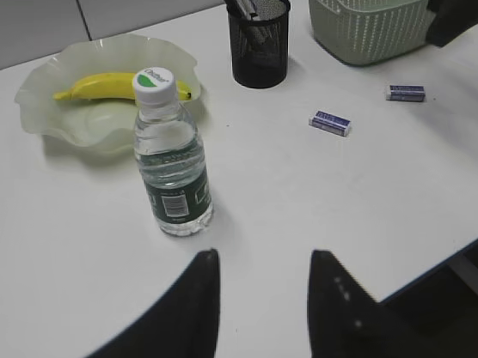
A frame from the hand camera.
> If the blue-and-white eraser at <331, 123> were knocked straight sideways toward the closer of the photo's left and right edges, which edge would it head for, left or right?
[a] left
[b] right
b
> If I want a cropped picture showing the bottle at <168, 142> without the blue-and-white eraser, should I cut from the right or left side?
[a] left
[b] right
b
